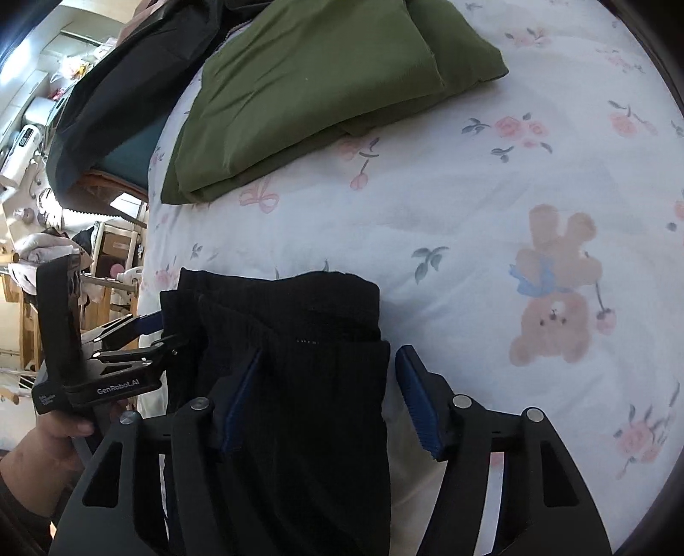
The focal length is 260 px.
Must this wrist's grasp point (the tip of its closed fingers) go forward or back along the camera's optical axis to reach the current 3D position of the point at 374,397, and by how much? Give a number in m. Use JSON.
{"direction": "back", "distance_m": 0.022}

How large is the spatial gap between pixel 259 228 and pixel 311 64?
0.421 feet

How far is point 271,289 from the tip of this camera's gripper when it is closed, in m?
0.048

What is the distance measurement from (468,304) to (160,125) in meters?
0.526

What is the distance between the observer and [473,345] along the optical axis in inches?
4.20

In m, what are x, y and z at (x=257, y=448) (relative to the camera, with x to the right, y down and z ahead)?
(-0.040, 0.089, 0.119)

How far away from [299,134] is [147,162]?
35.0 centimetres

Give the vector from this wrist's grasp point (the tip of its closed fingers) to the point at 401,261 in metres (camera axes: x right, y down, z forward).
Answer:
(0.035, -0.048, 0.003)

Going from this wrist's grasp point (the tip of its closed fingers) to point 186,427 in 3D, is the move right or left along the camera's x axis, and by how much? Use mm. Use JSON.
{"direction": "left", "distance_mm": 44}

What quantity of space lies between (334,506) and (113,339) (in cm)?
22.7

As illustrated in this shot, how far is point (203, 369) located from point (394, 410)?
0.501ft

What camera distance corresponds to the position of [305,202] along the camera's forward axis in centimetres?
17.1

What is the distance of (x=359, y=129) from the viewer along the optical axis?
0.151m

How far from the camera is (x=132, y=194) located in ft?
1.089

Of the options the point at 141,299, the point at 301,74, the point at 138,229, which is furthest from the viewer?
the point at 138,229

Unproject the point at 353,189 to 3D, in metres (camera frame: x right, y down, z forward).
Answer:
(0.014, -0.058, 0.154)

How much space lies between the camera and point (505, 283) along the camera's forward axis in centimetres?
10.2

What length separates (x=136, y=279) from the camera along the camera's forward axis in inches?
49.26

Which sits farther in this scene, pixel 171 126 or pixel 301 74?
pixel 171 126

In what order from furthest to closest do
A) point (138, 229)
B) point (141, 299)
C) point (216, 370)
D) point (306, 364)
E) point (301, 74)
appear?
point (138, 229)
point (141, 299)
point (216, 370)
point (301, 74)
point (306, 364)

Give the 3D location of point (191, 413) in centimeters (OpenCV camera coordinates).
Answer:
(-4.3, 4.0, 6.6)

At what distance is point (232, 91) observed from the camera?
0.599 feet

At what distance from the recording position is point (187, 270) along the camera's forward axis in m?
0.213

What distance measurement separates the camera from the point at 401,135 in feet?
0.463

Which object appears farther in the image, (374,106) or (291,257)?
(291,257)

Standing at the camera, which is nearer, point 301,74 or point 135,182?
point 301,74

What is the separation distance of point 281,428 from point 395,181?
0.144 metres
